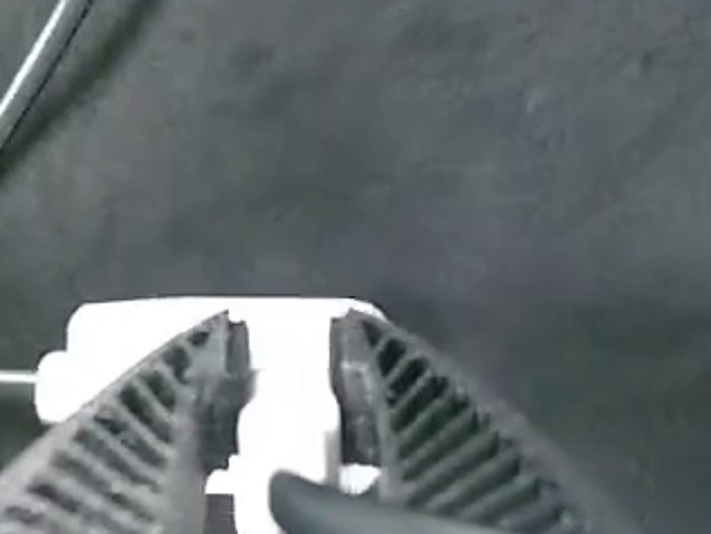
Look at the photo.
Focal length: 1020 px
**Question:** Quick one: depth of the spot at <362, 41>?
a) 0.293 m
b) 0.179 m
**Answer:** b) 0.179 m

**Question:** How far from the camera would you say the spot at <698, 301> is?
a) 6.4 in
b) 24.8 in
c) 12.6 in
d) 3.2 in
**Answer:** a) 6.4 in

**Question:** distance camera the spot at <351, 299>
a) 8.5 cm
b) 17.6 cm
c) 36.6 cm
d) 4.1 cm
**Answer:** b) 17.6 cm

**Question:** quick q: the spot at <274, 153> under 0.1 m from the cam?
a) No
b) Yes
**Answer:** a) No

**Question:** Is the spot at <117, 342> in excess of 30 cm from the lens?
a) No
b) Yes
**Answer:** a) No

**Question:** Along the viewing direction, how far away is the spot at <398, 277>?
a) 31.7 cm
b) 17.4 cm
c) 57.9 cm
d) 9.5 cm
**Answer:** b) 17.4 cm

